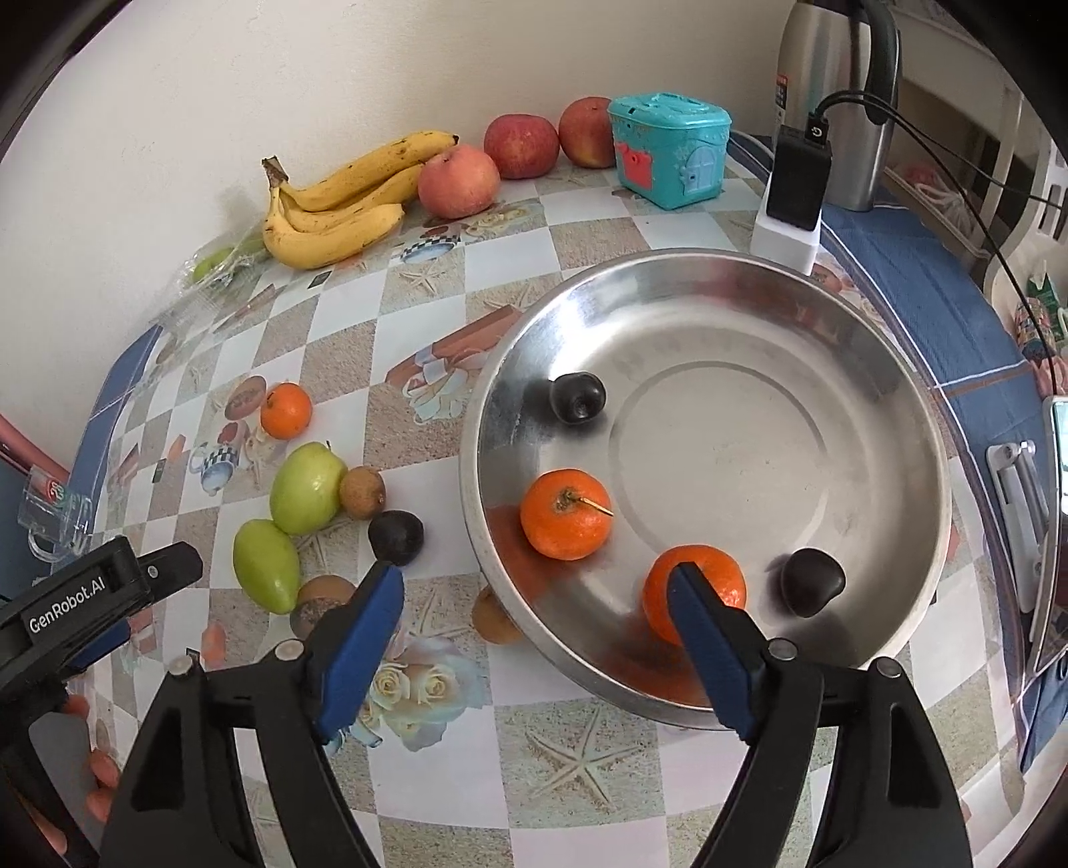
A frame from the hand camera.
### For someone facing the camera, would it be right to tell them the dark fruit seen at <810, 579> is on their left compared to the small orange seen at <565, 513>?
yes

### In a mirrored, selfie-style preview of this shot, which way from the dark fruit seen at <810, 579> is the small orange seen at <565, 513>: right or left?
right

